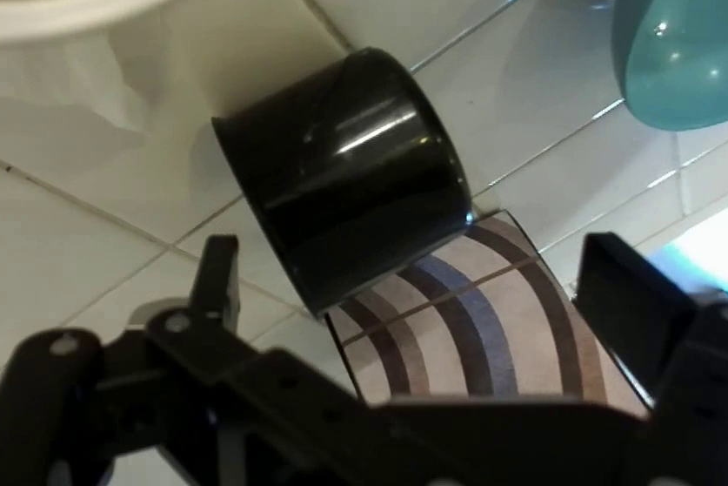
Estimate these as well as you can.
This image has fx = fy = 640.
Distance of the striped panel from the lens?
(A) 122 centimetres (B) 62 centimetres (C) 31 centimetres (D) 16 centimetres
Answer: (C) 31 centimetres
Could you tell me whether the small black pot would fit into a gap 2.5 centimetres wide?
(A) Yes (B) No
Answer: (B) No
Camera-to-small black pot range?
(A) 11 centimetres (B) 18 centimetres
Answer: (B) 18 centimetres
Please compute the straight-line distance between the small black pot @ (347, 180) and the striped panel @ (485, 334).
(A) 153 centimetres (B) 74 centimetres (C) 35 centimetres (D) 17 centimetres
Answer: (D) 17 centimetres
